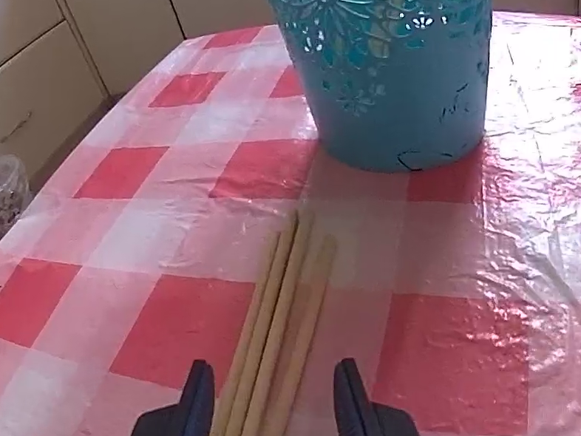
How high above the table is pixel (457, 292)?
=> 0.0 cm
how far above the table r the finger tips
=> 2.7 cm
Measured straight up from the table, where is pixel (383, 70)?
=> 6.0 cm
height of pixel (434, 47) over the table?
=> 6.8 cm
